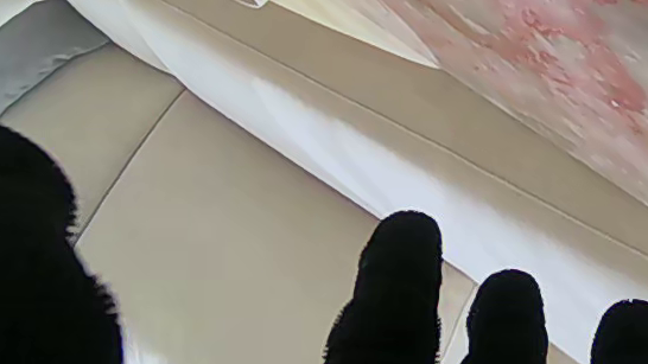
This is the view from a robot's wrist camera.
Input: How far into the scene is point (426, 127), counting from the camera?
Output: 532 millimeters
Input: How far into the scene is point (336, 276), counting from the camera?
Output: 542 millimeters
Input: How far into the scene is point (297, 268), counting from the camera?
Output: 557 millimeters
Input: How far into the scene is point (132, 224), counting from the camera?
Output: 636 millimeters
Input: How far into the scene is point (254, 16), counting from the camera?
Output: 652 millimeters
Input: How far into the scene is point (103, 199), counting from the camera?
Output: 660 millimeters
